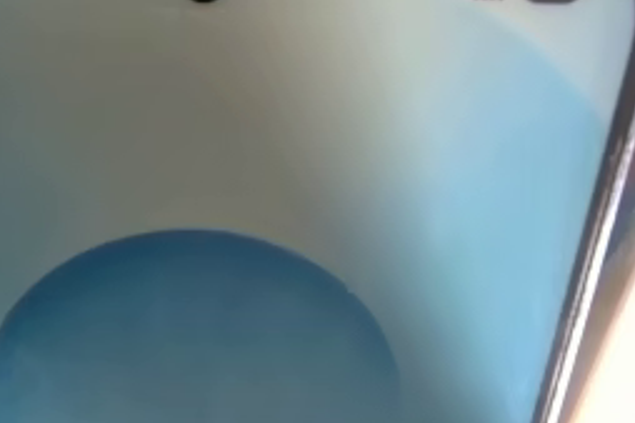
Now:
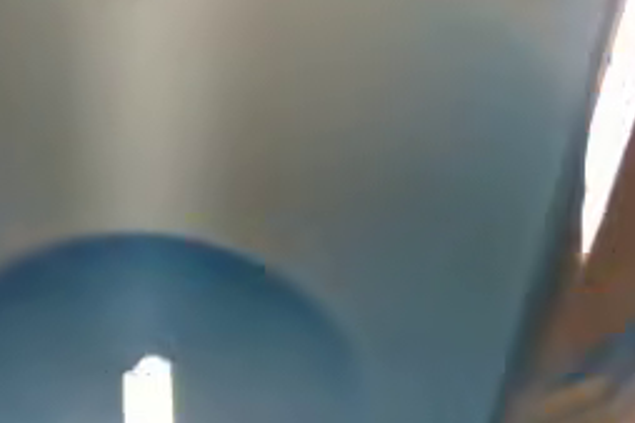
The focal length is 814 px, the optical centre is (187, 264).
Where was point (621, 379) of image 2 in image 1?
hidden
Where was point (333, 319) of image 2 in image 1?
moved
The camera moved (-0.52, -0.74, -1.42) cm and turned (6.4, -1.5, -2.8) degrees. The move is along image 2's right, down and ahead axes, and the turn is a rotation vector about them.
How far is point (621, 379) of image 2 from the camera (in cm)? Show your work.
Same point in image 1: hidden, so can't triangulate
Estimated depth ≈ 229.2 cm
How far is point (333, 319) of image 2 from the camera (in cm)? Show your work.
Same point in image 1: it moved, so can't triangulate
Estimated depth ≈ 8.0 cm
